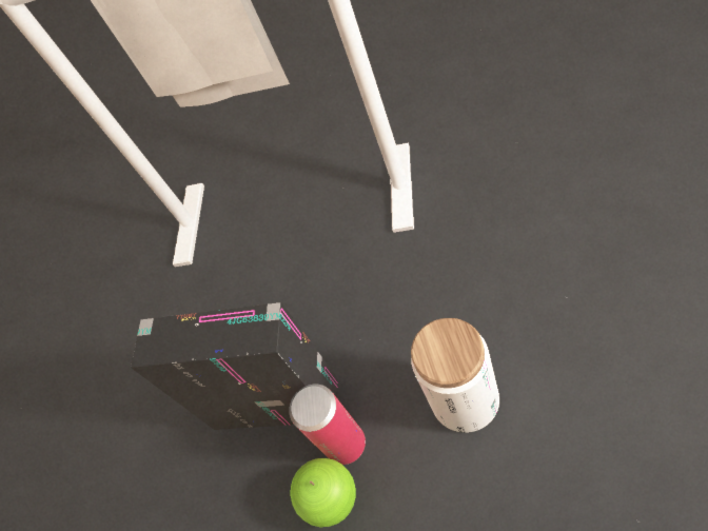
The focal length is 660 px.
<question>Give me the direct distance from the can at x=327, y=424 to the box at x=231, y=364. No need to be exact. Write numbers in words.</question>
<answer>Twelve centimetres.</answer>
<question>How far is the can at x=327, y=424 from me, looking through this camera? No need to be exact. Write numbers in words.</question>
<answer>Sixty-nine centimetres.</answer>
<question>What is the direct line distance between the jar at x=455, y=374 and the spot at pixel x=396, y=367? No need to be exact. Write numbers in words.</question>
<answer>Nineteen centimetres.</answer>
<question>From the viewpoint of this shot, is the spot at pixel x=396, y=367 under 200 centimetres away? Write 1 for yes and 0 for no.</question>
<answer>1</answer>
